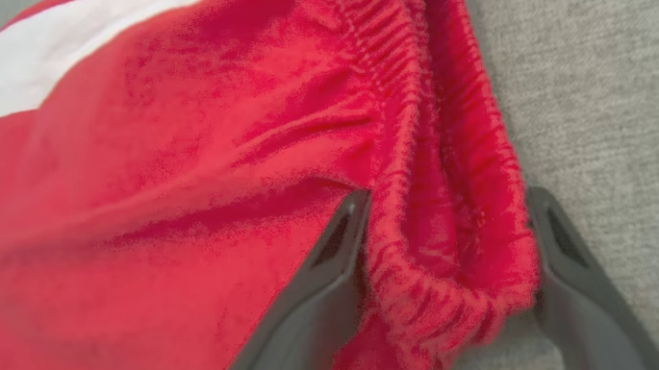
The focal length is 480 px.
Q1. Can you tell how much farther the camera is from the gathered elastic waistband at [431, 109] than from pixel [268, 355]?
[A] 0.125 m
[B] 0.061 m
[C] 0.014 m
[D] 0.030 m
A1. D

Q2. Of the two, pixel [643, 272] and pixel [30, 364], which is closest to the camera?
[A] pixel [643, 272]
[B] pixel [30, 364]
A2. A

Q3. So how far is pixel [268, 355] from the gathered elastic waistband at [431, 109]?
[A] 0.060 m
[B] 0.034 m
[C] 0.019 m
A3. A

Q4. I need the actual distance from pixel [9, 125] to pixel [643, 272], not the on-screen one.
[A] 0.106 m
[B] 0.231 m
A4. B

